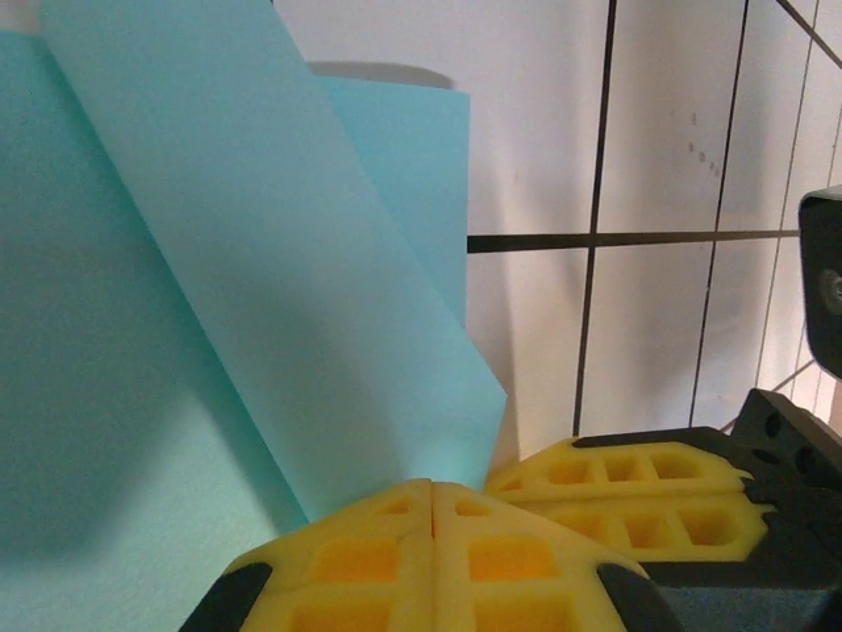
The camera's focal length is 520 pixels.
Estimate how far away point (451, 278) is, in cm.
11.1
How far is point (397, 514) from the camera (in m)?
0.078
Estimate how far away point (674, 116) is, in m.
0.171
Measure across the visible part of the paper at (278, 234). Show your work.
Physical span ≈ 3.4 cm
Edges: (182, 289), (370, 183)
Span in the image = √((370 − 182)² + (289 − 183)²) = 216 px
